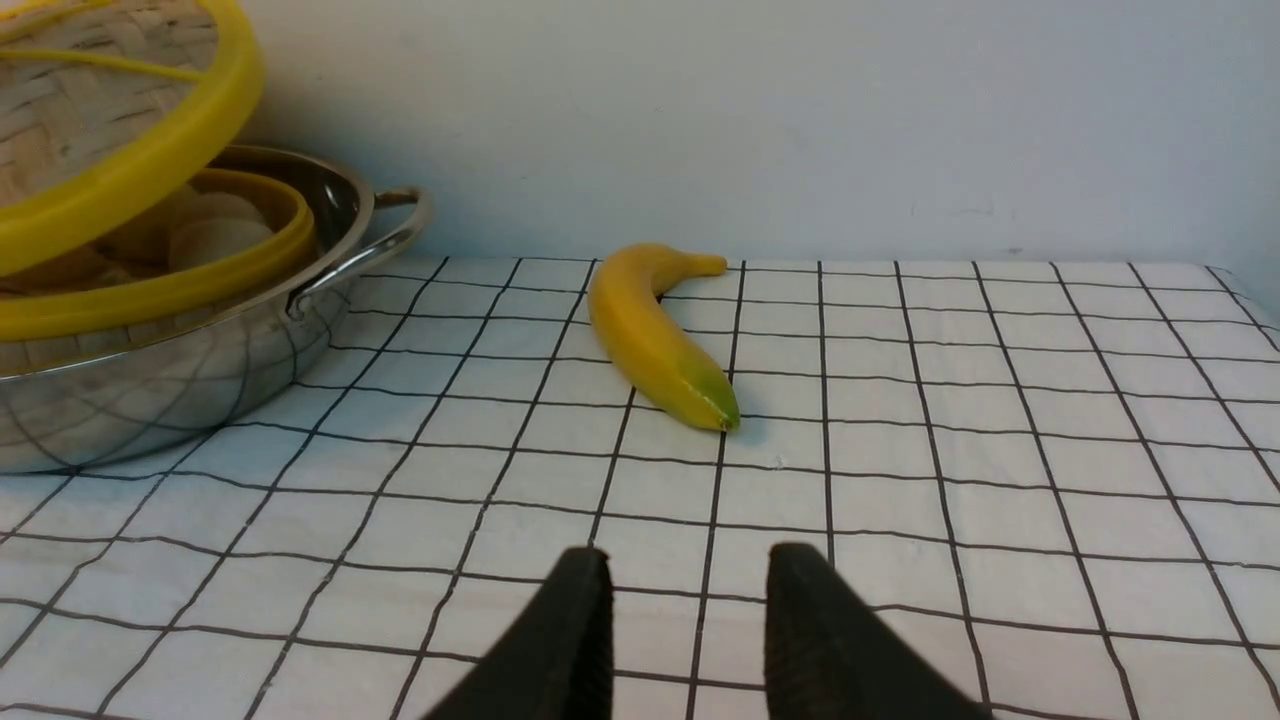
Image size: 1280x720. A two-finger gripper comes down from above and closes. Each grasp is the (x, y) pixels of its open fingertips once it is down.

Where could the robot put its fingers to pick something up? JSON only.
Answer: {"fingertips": [[553, 320], [691, 314]]}

